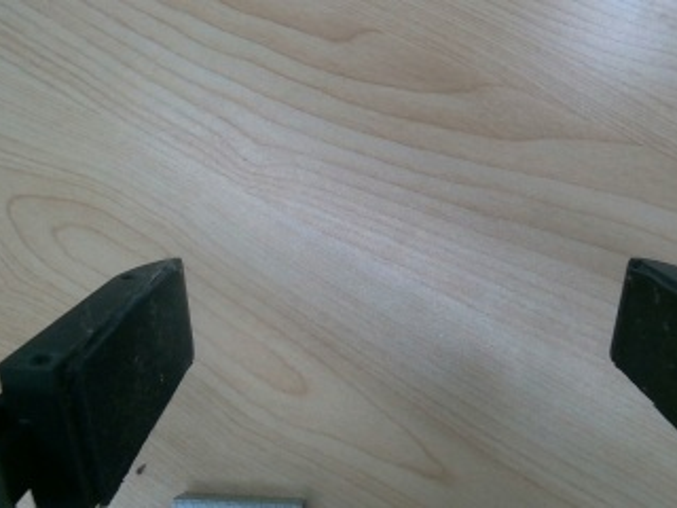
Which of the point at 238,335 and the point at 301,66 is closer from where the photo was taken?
the point at 238,335

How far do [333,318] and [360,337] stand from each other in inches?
0.43

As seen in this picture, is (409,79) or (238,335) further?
(409,79)

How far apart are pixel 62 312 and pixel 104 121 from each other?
73mm

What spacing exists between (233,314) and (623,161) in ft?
0.48

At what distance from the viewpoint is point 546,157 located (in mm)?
162

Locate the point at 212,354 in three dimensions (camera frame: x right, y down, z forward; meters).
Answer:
(-0.040, 0.032, 0.149)

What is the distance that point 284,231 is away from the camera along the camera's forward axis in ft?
0.53

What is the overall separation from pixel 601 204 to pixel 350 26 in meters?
0.12

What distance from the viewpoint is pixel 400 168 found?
0.540ft

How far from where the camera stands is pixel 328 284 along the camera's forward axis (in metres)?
0.15

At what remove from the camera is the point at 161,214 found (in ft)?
0.54

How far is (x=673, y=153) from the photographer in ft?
0.53

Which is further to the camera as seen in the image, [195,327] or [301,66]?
[301,66]

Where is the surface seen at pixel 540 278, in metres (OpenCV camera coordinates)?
(0.067, 0.008, 0.149)

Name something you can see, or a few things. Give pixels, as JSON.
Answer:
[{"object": "small grey staple strip", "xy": [240, 500]}]

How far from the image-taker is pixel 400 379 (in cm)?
14.3

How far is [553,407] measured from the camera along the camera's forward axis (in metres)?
0.14
